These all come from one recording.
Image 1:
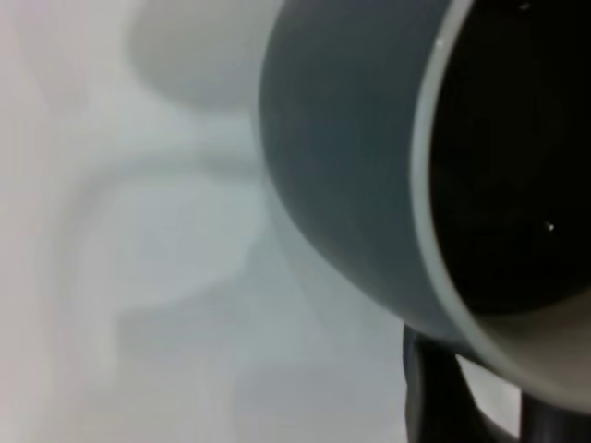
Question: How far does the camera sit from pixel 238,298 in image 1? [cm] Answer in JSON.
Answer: {"estimate_cm": 18.4}

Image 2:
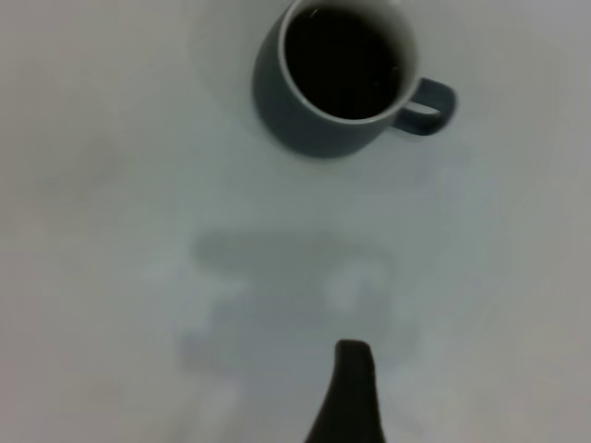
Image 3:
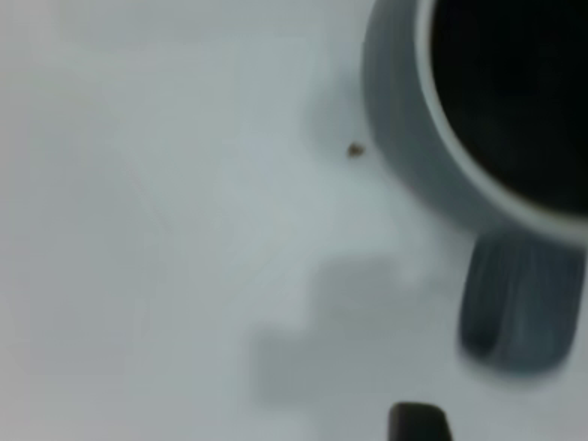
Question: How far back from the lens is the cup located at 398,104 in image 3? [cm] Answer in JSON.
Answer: {"estimate_cm": 27.2}

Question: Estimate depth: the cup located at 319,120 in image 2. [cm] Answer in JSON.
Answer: {"estimate_cm": 32.0}

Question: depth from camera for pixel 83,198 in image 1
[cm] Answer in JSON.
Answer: {"estimate_cm": 16.4}

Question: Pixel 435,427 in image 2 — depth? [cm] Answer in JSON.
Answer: {"estimate_cm": 40.8}

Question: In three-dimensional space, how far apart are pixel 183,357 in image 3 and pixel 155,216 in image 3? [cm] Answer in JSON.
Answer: {"estimate_cm": 4.5}

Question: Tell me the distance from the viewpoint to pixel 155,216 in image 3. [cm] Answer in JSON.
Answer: {"estimate_cm": 28.1}

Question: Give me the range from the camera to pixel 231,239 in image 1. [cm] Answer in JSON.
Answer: {"estimate_cm": 17.7}

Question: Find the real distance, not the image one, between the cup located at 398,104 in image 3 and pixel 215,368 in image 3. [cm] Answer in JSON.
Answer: {"estimate_cm": 10.0}

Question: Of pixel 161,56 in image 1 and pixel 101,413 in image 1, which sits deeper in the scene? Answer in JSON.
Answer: {"estimate": "pixel 101,413 in image 1"}

